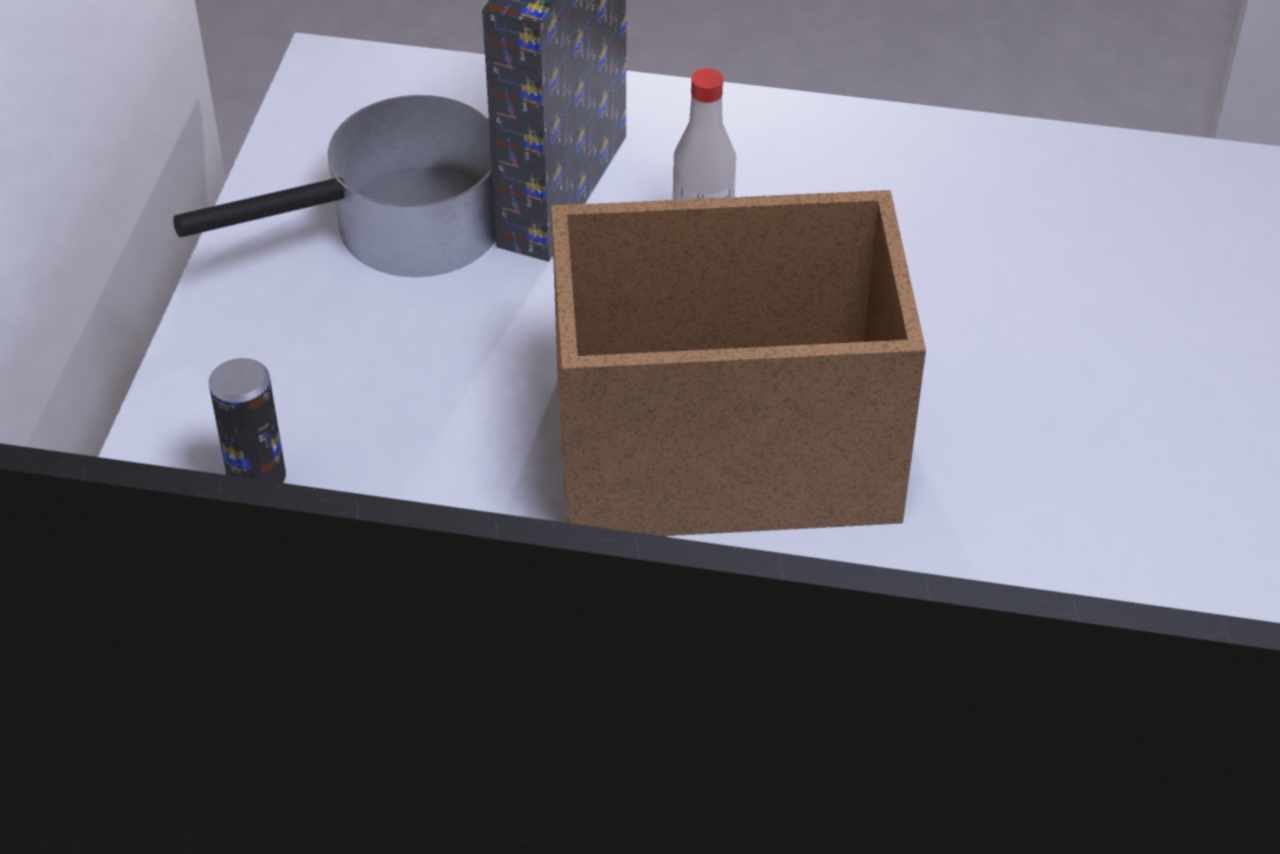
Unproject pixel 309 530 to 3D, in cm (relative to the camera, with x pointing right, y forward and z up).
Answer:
(-19.9, 136.4, -6.2)

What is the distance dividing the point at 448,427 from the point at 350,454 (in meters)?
0.094

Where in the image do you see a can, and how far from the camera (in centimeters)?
(247, 420), 196.8 centimeters

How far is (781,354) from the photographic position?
1864mm

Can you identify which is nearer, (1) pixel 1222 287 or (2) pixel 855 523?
(2) pixel 855 523

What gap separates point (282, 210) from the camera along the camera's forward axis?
7.120 feet

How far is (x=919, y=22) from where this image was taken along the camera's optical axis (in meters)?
3.867

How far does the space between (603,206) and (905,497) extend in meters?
0.369

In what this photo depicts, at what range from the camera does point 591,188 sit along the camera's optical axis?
7.626ft

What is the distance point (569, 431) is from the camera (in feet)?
6.262

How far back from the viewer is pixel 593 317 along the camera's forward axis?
207.4 cm

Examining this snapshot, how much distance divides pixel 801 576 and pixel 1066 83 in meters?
2.597

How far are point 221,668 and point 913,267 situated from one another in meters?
0.995

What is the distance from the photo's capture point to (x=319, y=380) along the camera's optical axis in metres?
2.148

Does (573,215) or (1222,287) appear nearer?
(573,215)

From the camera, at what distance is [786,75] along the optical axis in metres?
3.768

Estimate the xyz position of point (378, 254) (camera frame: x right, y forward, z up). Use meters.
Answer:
(-0.257, 2.232, 0.170)

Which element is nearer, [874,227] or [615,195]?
[874,227]

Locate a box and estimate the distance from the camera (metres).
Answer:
(551, 109), 2.138 metres
